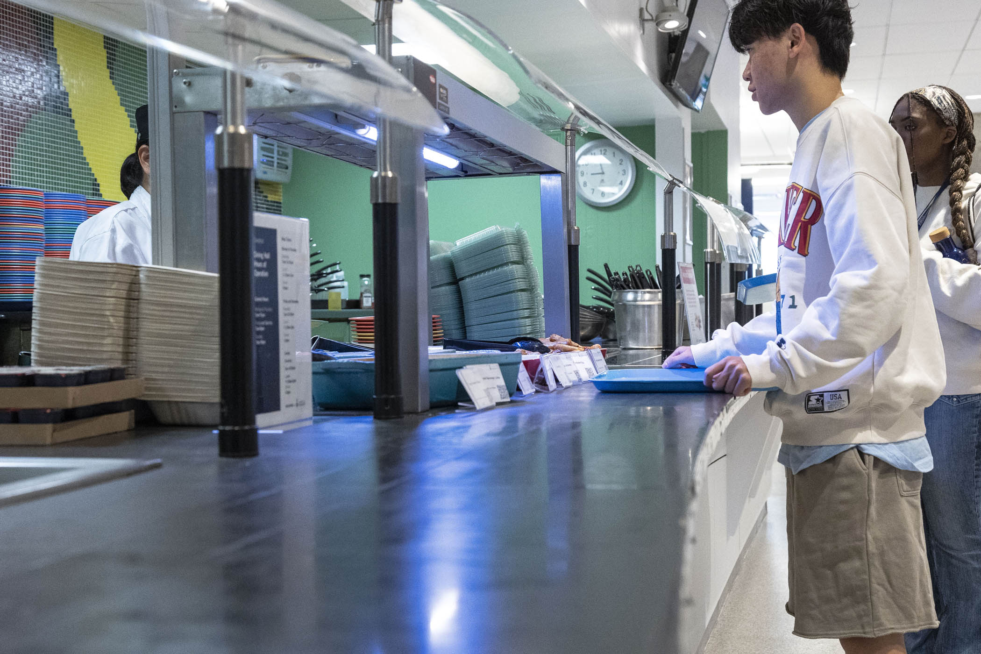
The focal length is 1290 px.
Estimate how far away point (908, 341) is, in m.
2.193
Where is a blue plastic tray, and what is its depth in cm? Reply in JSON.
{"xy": [652, 380], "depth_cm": 260.2}
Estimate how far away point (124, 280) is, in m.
2.101
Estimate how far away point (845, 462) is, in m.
2.201
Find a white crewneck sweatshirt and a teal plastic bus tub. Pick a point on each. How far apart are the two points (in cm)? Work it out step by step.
White crewneck sweatshirt: at (845, 294), depth ~ 209.3 cm
Teal plastic bus tub: at (440, 380), depth ~ 240.4 cm
Gap in the image plane ~ 68.7 cm
Depth gap = 240.4 - 209.3 = 31.1 cm
Distance = sqrt(gap in the image plane**2 + depth gap**2) = sqrt(68.7**2 + 31.1**2) = 75.4 cm
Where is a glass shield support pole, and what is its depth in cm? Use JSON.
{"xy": [236, 273], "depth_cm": 180.4}
